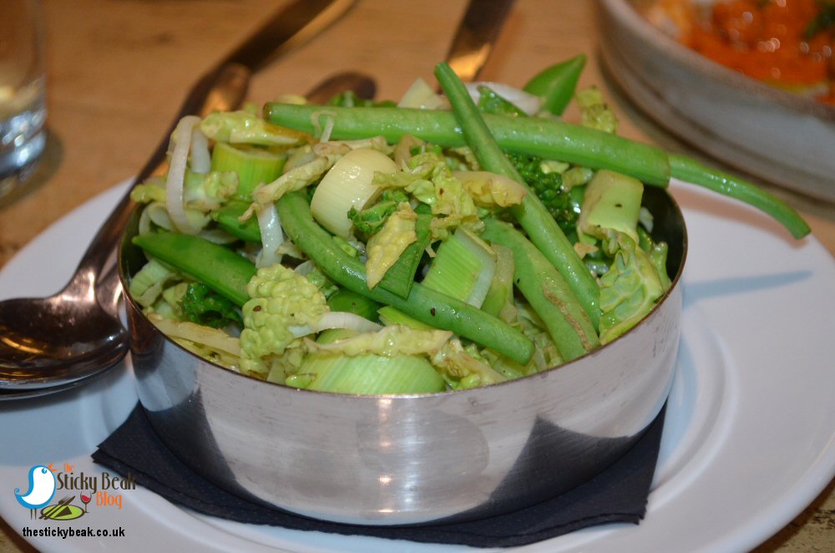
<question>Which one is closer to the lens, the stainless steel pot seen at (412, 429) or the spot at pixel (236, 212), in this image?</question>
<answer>Looks like the stainless steel pot seen at (412, 429).</answer>
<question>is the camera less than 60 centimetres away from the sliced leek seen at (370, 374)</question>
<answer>Yes</answer>
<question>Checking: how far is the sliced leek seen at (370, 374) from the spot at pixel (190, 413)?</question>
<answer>Approximately 4.4 centimetres.</answer>
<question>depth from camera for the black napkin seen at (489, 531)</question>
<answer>The black napkin seen at (489, 531) sits about 30.8 centimetres away.</answer>
